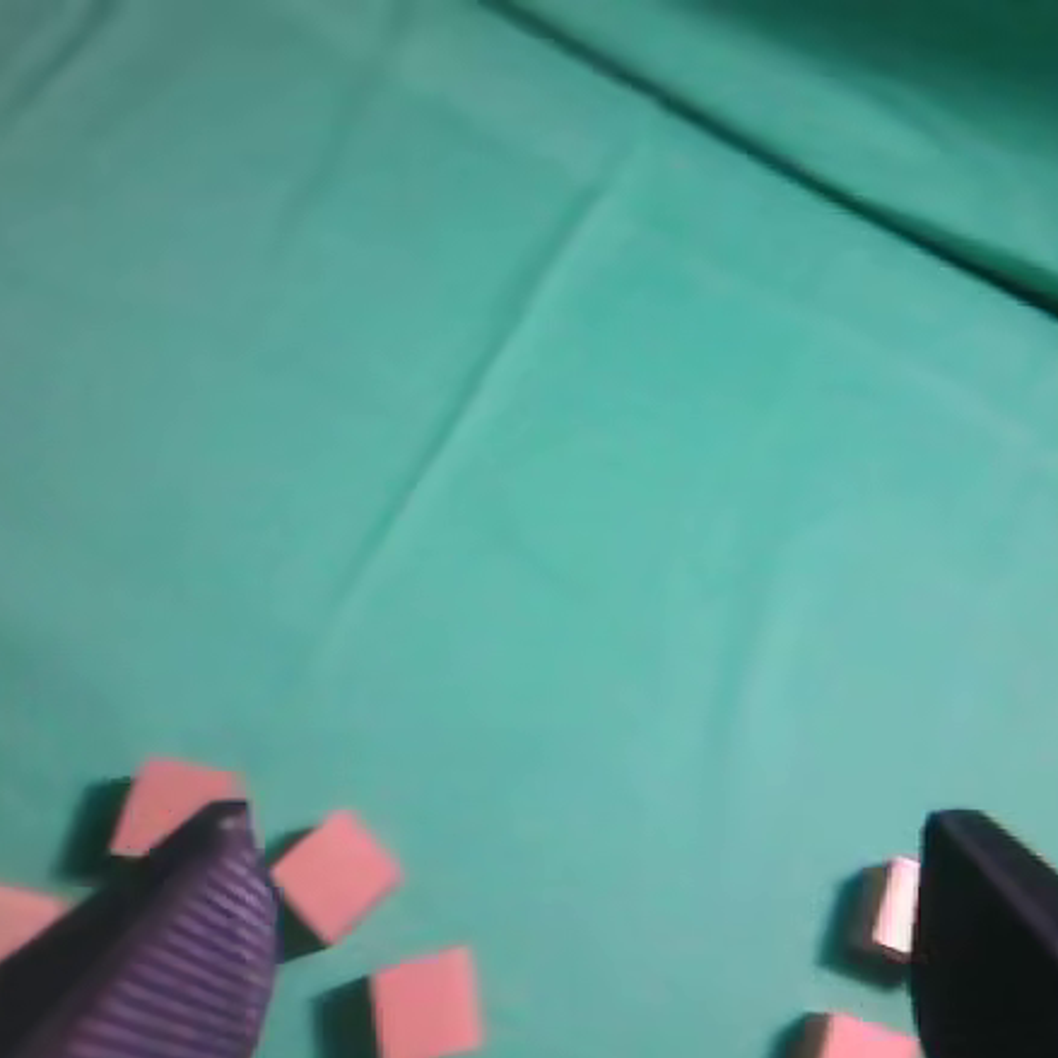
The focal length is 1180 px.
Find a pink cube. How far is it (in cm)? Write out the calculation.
Location: (425, 998)
Opposite edges: (377, 1021), (478, 996)
Apparent size = √((478 − 377)² + (1021 − 996)²) = 104 px
Physical size ≈ 3.2 cm
Depth = focal length × physical size / apparent size = 1180 × 3.2 / 104 = 36.3 cm
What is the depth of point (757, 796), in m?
0.446
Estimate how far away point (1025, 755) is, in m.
0.472
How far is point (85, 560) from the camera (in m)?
0.436
